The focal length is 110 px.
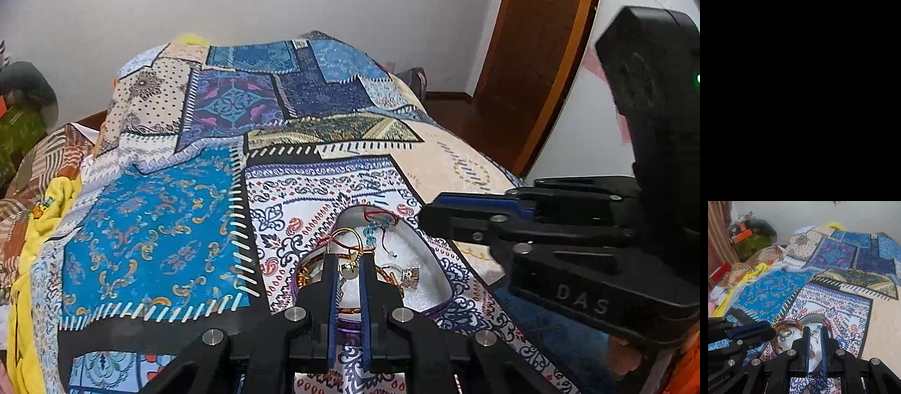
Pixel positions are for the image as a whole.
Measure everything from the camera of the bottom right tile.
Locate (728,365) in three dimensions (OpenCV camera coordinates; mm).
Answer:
(-70, 59, 71)

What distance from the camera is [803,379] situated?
141mm

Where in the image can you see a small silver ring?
[816,334]

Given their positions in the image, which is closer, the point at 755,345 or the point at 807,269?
the point at 755,345

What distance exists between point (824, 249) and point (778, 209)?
4.359 ft

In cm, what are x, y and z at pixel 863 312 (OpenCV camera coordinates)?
(12.2, 3.2, 21.3)

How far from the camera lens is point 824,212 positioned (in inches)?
43.31

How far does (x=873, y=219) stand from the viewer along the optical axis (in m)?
0.890

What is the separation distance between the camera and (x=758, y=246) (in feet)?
4.798

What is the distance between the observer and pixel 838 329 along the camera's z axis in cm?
20.1

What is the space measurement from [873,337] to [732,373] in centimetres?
21.9

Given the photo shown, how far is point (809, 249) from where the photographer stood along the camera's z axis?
1.837ft

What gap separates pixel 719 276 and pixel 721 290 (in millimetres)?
401

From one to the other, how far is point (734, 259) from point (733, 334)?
6.413ft

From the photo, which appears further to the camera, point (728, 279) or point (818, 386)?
point (728, 279)

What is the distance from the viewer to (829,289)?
273 mm

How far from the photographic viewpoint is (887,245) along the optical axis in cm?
47.3

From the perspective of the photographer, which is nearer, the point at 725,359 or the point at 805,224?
the point at 725,359
